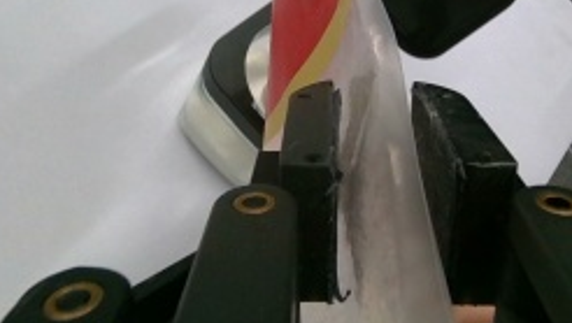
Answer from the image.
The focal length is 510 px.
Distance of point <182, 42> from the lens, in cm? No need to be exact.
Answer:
Somewhere near 30 centimeters.
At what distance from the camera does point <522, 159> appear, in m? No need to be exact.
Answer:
Close to 0.37 meters.
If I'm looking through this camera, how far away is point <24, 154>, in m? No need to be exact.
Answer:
0.26 meters from the camera.
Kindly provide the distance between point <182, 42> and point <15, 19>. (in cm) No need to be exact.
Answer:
Estimated: 9 centimeters.
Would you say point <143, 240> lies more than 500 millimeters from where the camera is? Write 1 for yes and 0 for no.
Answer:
0
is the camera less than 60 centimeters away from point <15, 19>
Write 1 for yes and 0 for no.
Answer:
1
